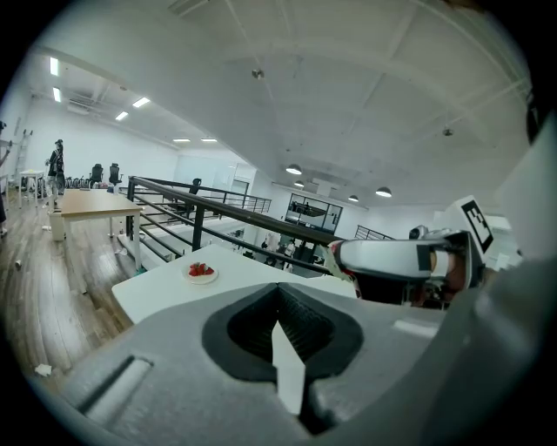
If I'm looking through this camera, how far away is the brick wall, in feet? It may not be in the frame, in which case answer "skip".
skip
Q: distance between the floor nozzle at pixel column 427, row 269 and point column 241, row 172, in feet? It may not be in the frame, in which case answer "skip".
skip
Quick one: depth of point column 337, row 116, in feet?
Seen from the camera, point column 337, row 116 lies at a depth of 9.1ft.
